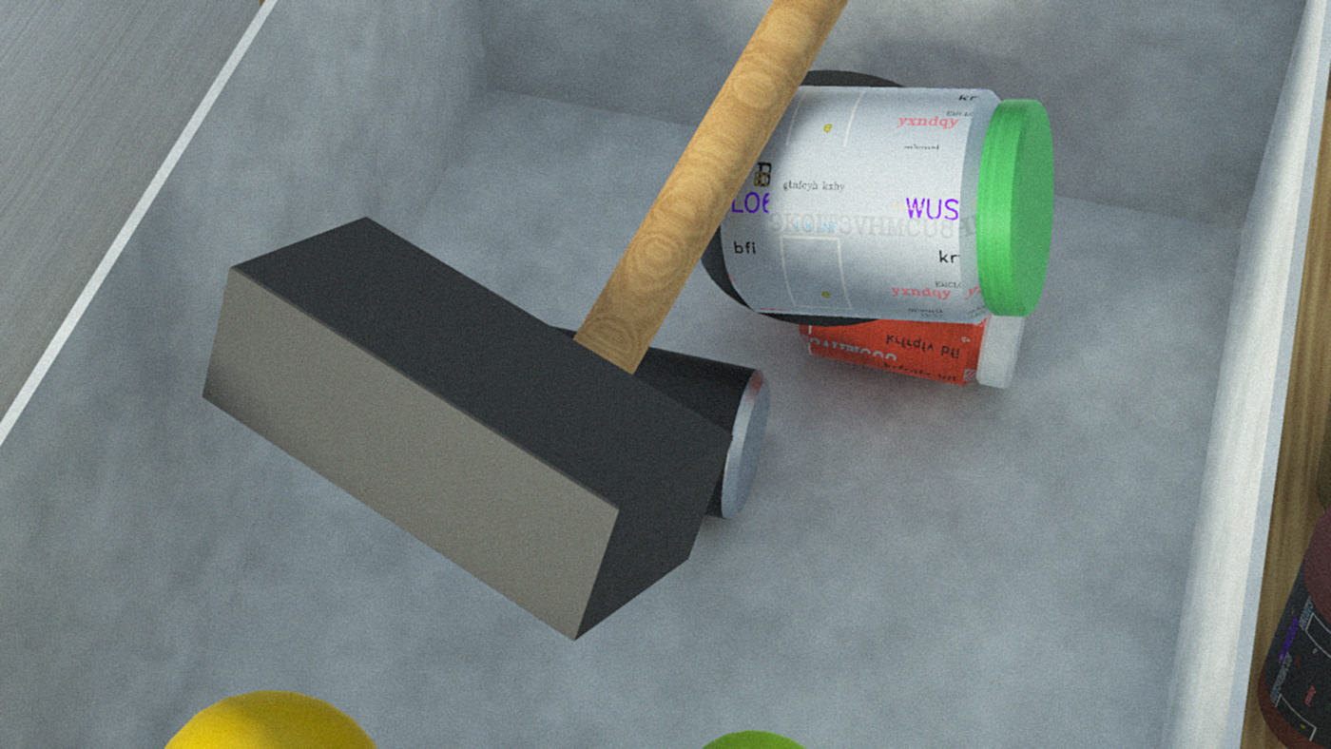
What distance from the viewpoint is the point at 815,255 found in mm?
787

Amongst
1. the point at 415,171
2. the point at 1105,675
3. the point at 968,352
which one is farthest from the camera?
the point at 415,171

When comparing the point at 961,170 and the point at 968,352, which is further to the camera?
the point at 968,352

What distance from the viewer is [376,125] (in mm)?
955

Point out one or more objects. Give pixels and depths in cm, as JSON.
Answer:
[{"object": "jar", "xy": [896, 206], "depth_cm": 77.0}]

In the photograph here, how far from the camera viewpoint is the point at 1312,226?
1035 millimetres

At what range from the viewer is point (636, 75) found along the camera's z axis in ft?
3.502

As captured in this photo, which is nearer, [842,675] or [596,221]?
[842,675]

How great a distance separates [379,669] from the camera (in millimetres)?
877

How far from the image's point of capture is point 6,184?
3.381 ft

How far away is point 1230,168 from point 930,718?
32.2 centimetres

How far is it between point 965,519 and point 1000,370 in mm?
68

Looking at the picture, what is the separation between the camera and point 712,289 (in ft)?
3.316

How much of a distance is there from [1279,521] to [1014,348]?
0.452 feet

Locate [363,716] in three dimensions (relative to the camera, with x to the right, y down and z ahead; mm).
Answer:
(-124, 140, 863)

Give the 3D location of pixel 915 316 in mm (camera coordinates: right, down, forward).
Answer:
(95, -22, 801)

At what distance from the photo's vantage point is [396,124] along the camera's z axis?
0.981 m

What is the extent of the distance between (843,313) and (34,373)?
0.301 m
